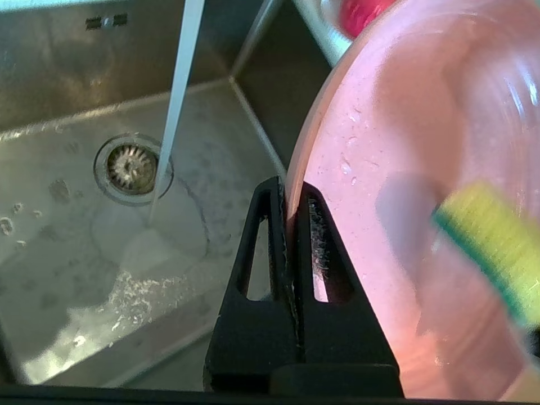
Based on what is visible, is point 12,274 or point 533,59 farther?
point 12,274

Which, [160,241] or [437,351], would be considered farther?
[160,241]

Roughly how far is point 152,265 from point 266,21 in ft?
1.279

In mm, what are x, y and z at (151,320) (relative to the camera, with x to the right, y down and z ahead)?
(-157, 155, 467)

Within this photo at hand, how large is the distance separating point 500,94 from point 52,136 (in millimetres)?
517

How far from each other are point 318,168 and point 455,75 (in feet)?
0.323

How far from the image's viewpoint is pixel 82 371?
1.352ft

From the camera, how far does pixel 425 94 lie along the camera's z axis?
0.186 metres

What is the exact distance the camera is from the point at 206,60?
55.8 cm

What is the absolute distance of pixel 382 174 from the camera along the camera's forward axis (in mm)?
183

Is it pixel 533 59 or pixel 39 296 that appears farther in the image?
pixel 39 296

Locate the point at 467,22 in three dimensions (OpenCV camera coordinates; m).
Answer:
(0.091, -0.083, 0.173)

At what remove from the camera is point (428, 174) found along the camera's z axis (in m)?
0.202

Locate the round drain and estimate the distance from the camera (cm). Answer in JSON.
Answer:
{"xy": [131, 167], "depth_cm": 52.2}

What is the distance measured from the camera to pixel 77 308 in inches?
16.98

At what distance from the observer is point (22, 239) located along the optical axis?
1.405 ft

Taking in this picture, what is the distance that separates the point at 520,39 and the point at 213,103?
19.54 inches

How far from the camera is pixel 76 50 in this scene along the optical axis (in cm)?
41.7
